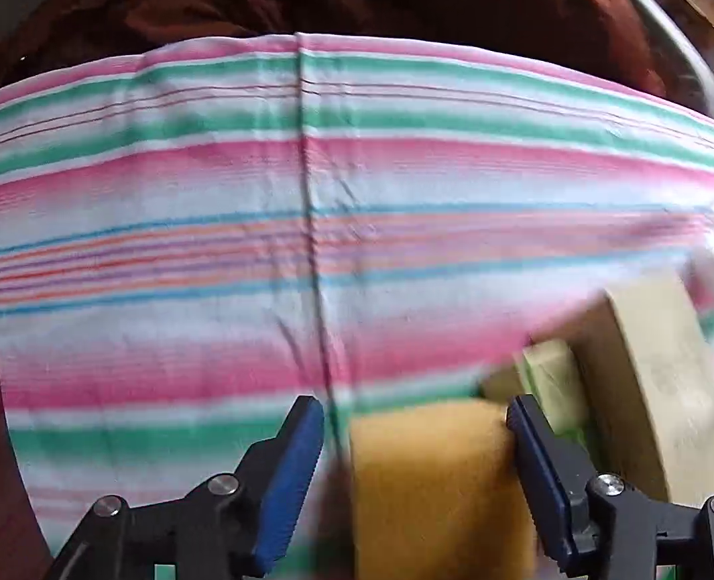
The small green box at pixel 550,371 and the yellow sponge at pixel 436,498 sit about 6cm from each other.
Pixel 575,454 and the cream carton at pixel 657,384 sit about 6cm from each other.
Pixel 649,342 and the striped tablecloth at pixel 214,230 sit about 17cm from each other.
Pixel 308,338 and pixel 116,406 sit about 8cm from each other.
